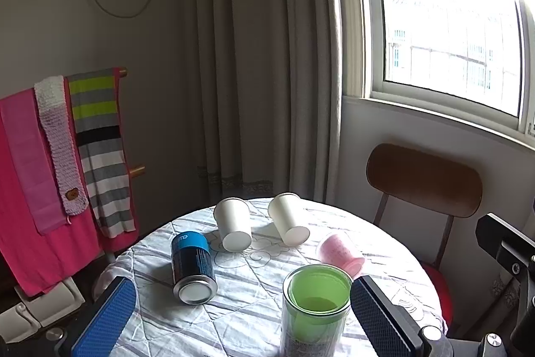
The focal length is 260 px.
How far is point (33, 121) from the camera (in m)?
0.687
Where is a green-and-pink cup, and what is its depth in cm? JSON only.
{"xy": [313, 331], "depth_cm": 19.9}
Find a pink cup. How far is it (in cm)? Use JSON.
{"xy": [340, 253], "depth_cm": 36.7}
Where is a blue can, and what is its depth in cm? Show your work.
Pixel: (191, 265)
Edges: (172, 269), (213, 267)
Size in pixels = √((213 − 172)² + (269 − 267)²) = 41 px
True size ≈ 5.9 cm
Depth = focal length × true size / size in pixels = 260 × 5.9 / 41 = 37.4 cm
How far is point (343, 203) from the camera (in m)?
1.024
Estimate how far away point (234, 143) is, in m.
1.254
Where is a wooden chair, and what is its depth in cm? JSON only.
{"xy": [424, 183], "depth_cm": 69.6}
